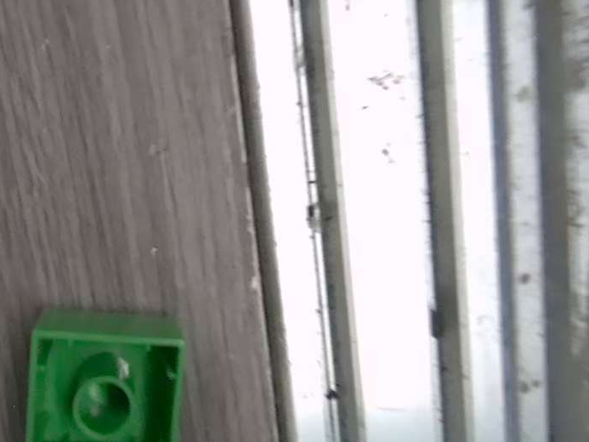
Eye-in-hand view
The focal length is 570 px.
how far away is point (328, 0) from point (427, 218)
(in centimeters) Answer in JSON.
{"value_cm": 6}
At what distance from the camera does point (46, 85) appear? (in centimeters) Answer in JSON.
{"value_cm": 12}
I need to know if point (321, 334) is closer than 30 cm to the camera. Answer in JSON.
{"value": true}
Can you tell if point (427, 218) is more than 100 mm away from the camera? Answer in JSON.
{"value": true}
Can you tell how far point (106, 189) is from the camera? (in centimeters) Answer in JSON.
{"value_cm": 13}
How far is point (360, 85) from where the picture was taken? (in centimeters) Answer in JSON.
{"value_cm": 15}
